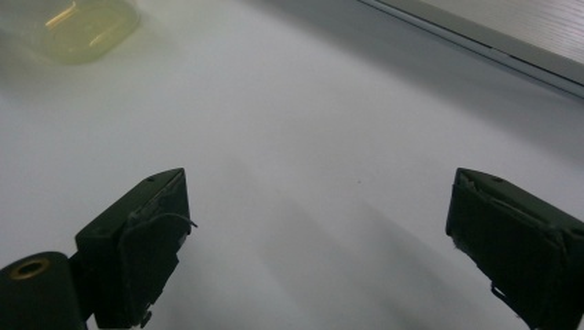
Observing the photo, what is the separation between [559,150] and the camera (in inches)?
5.44

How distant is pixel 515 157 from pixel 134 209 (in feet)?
0.52

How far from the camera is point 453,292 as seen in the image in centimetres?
11.3

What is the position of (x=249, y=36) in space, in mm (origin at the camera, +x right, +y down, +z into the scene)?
(-27, -84, 195)

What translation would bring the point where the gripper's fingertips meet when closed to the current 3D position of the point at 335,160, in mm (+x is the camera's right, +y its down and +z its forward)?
(12, -9, 33)

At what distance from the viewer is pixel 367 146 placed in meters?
0.15

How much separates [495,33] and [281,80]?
11.7 centimetres

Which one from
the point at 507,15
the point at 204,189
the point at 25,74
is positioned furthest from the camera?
the point at 25,74

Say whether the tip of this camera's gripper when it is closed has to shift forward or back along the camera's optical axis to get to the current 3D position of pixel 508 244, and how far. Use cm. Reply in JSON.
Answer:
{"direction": "back", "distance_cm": 4.3}

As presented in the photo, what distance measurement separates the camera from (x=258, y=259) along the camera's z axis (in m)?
0.12

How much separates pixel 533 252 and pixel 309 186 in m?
0.09

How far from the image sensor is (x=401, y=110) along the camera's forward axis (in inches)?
6.16

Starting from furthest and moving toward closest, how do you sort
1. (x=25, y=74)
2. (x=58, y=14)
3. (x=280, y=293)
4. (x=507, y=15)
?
1. (x=58, y=14)
2. (x=25, y=74)
3. (x=507, y=15)
4. (x=280, y=293)

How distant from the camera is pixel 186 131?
0.16 meters

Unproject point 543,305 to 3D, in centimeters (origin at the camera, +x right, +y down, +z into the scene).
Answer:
(5.3, 3.0, 6.2)

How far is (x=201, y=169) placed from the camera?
5.84 inches

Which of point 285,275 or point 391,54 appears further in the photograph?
point 391,54

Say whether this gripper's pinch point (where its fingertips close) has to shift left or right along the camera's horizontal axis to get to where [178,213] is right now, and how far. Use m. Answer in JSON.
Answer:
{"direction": "left", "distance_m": 0.041}

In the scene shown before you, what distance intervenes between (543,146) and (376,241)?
0.09 m

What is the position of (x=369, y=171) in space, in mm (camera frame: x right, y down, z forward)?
(37, 3, 141)

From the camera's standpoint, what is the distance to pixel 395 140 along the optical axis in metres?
0.15

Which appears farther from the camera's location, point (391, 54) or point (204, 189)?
point (391, 54)

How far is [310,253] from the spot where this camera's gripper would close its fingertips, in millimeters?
33

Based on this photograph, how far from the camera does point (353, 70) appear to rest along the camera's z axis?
0.17m

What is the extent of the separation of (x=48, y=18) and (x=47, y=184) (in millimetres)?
152

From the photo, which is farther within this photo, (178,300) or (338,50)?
(338,50)

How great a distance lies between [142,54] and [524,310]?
0.738 ft
